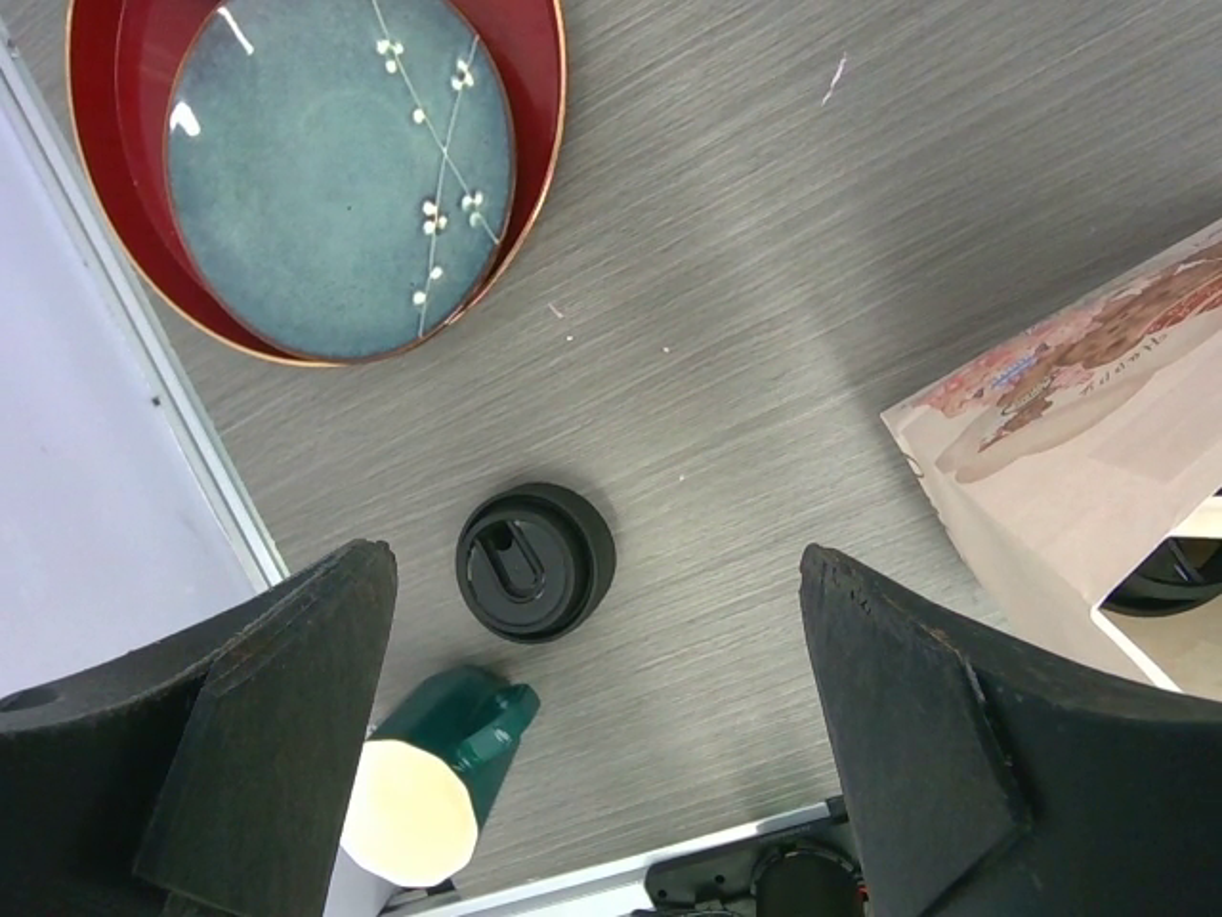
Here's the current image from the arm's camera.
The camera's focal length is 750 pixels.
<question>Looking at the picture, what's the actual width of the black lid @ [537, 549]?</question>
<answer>9.0 cm.</answer>
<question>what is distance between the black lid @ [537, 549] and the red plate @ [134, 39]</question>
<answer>38.8 cm.</answer>
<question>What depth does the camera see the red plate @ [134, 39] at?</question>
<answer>44.2 cm.</answer>
